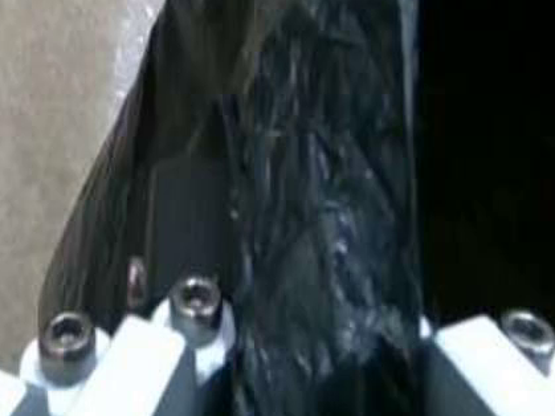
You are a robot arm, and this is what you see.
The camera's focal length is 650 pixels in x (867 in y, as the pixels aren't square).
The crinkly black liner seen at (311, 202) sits 0.089m from the camera.
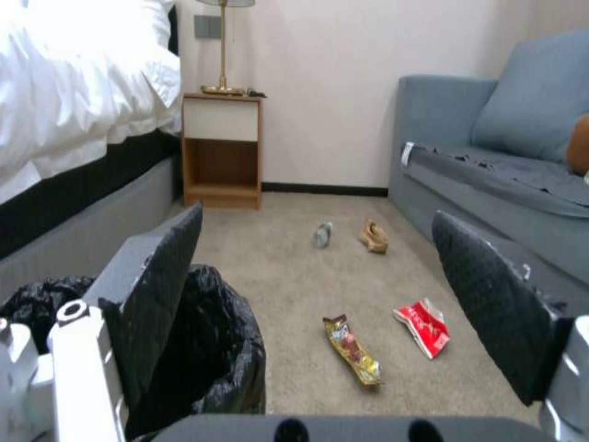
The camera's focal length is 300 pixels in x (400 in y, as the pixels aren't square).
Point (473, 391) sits 0.675m from the camera.
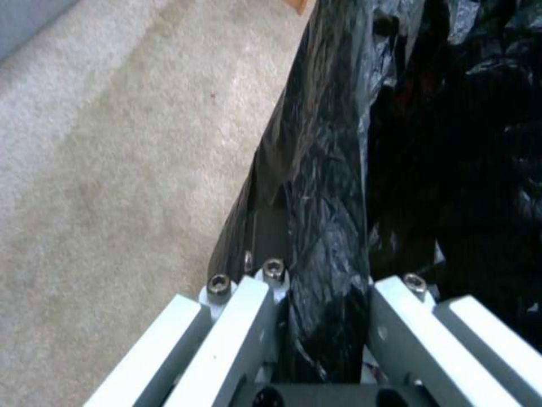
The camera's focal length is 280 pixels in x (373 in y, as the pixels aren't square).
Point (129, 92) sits 0.506m from the camera.
